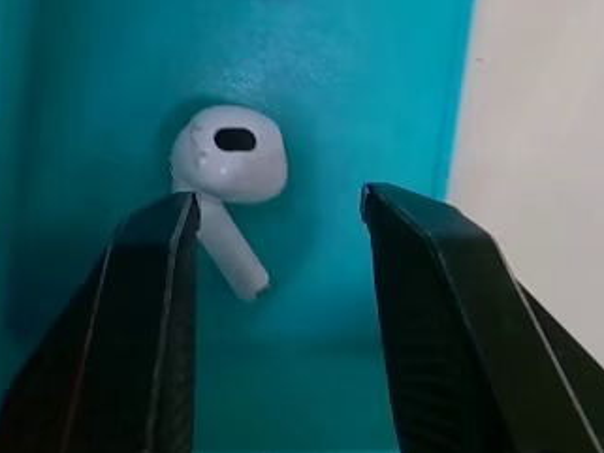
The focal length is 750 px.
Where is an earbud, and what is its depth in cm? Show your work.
Pixel: (228, 160)
Opposite edges: (212, 261), (239, 105)
Size in the image = √((239 - 212)² + (261 - 105)²) = 158 px
Real size ≈ 2.6 cm
Depth = focal length · real size / size in the image = 750 · 2.6 / 158 = 12.3 cm
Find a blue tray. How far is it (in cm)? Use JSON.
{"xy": [83, 44], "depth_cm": 11.5}
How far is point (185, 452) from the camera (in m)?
0.07
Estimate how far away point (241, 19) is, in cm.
12.3
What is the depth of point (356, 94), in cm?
13.1
